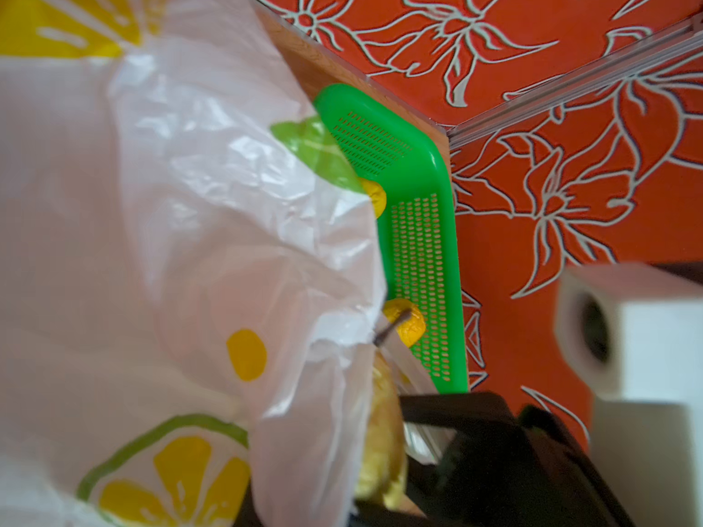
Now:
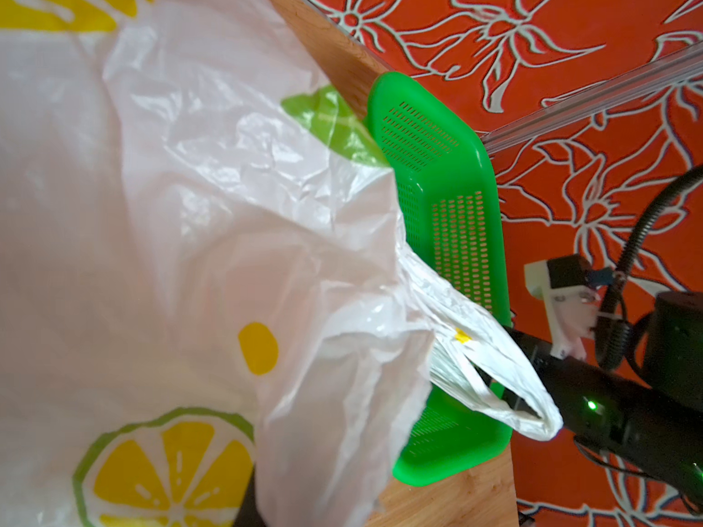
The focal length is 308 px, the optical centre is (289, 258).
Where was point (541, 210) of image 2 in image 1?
[504, 203]
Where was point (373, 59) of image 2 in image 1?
[330, 59]
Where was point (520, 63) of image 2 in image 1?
[478, 59]
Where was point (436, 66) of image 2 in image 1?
[396, 63]
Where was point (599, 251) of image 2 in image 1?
[557, 242]
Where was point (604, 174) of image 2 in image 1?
[561, 167]
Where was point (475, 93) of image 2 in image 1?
[437, 88]
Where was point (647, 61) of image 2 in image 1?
[600, 56]
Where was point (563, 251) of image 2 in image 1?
[524, 243]
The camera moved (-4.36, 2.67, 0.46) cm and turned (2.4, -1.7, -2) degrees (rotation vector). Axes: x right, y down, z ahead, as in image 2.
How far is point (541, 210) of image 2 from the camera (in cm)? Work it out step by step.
Same point in image 1: (504, 203)
Lens distortion: small
With the camera's turn undone = (504, 203) rotated by (-2.4, 1.7, 2) degrees = (518, 223)
Shift in x = 518 - 541 = -23 px
Pixels from centre = 518 - 289 = 229 px
Depth = (focal length · move right - pixels from centre · move ahead) / shift = (308 · (-4.36) - 229 · 0.46) / (-23) = (-1342.88 - 105.34) / (-23) = -1448.22 / (-23) = 63.0 cm
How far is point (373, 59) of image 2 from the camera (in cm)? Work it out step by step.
Same point in image 1: (330, 59)
Lens distortion: small, but non-square pixels can throw off triangulation
Depth by eye ≈ 48.3 cm
